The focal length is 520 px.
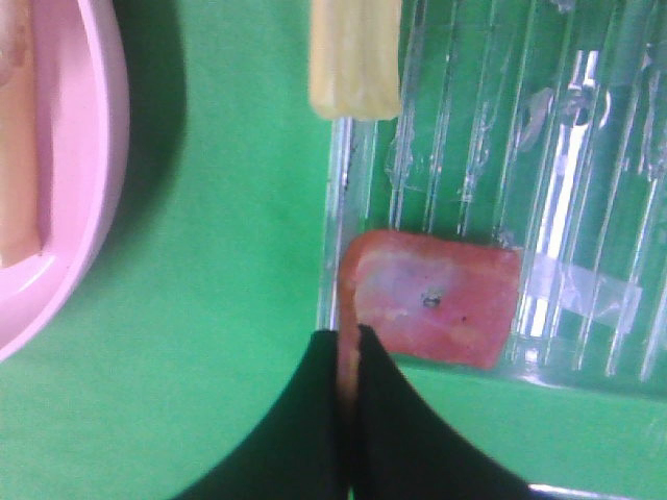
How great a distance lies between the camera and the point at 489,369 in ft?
0.570

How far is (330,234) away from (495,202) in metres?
0.055

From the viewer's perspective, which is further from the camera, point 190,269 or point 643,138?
point 190,269

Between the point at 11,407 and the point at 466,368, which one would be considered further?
the point at 11,407

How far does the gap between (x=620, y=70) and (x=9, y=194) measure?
0.624 ft

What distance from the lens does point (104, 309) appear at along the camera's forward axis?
19.7 cm

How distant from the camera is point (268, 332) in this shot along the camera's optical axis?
192mm

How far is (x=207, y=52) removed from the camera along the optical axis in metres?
0.168

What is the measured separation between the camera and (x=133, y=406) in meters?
0.208

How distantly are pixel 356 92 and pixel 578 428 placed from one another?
0.501 ft

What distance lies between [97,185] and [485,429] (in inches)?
6.11

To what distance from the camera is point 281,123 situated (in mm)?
171

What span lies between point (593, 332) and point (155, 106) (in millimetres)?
164

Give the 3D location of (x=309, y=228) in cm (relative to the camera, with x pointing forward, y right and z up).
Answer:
(17.9, -0.9, 0.1)

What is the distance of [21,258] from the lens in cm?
17.6

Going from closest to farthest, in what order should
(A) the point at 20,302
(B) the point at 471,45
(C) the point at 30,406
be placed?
1. (B) the point at 471,45
2. (A) the point at 20,302
3. (C) the point at 30,406

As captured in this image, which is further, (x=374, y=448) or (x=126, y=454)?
(x=126, y=454)

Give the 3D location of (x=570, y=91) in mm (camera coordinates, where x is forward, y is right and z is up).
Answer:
(157, 71, 42)

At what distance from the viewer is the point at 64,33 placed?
0.531 ft

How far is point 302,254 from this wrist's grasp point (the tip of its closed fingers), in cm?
6.7

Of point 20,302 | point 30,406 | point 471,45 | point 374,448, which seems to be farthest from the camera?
point 30,406

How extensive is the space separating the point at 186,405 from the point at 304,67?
13.5cm

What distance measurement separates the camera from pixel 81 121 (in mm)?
169

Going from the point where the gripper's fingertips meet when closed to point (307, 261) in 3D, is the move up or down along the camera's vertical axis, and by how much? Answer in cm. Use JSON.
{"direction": "up", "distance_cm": 2.0}

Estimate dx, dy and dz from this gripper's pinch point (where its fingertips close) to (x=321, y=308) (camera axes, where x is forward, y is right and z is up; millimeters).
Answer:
(66, -5, 3)

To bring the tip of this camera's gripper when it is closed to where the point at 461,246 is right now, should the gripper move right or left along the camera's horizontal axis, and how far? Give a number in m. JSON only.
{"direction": "right", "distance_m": 0.041}

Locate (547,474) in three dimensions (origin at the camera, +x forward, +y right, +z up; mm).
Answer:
(193, 79, -90)
